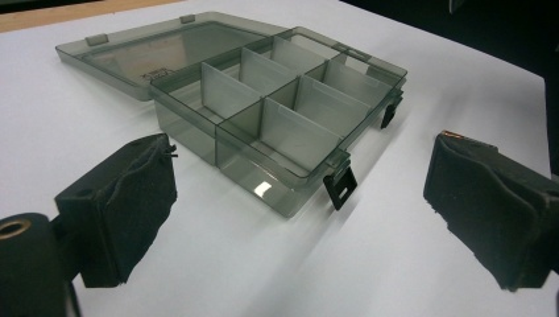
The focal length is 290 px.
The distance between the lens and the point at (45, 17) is 36.0cm.
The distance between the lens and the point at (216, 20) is 39.5cm.
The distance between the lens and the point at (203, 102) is 24.8cm.
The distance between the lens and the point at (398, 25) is 54.9cm.
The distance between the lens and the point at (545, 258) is 6.0cm.
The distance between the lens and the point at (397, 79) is 28.1cm.
